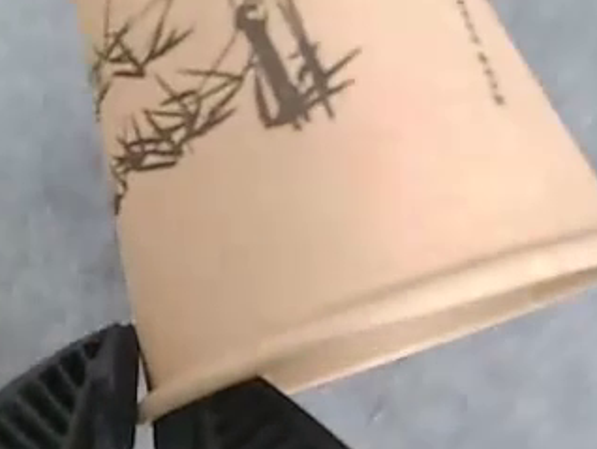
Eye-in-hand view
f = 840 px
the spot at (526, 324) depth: 40 cm
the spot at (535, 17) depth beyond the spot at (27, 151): 16 cm
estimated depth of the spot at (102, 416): 11 cm
